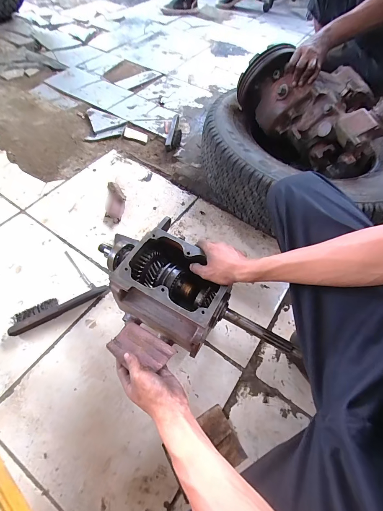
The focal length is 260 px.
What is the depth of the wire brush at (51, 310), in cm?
65.7
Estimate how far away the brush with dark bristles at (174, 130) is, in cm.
103.8
